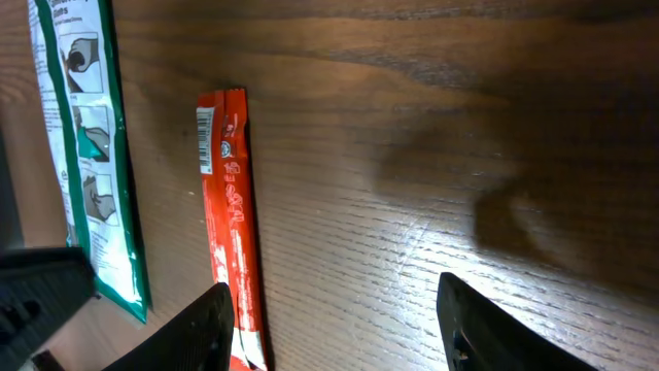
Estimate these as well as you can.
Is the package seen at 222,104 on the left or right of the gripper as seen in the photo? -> Left
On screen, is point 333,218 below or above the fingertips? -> Above
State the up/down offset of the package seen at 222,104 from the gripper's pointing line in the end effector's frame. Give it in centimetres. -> 4.0 cm up
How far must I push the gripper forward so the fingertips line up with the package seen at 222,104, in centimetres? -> 8.8 cm
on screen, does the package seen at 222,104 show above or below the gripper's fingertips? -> Above
